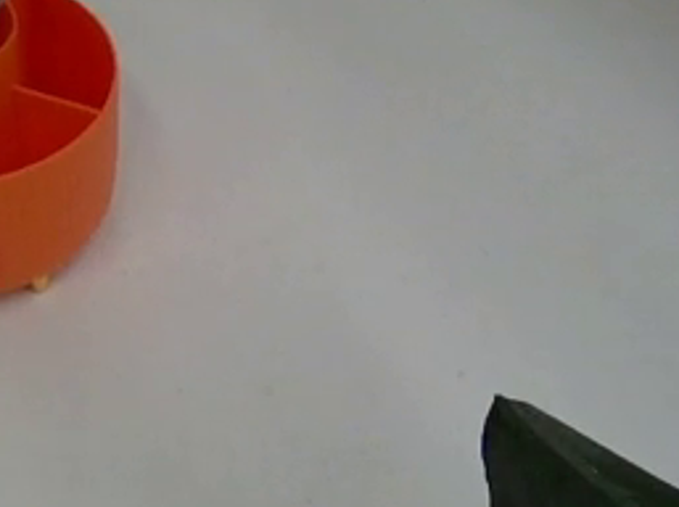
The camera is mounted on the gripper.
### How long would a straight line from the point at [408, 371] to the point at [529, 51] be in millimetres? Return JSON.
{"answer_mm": 264}

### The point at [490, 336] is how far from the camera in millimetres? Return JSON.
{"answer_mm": 518}

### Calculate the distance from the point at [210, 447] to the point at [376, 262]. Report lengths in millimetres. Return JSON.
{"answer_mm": 139}

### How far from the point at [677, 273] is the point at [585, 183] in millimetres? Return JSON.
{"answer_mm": 72}

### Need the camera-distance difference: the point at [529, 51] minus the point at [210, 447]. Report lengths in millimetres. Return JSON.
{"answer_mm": 218}

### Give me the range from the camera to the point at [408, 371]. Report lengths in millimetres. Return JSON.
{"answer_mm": 497}

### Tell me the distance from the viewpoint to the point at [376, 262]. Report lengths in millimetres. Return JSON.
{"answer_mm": 537}

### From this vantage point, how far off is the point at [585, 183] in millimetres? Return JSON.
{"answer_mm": 600}

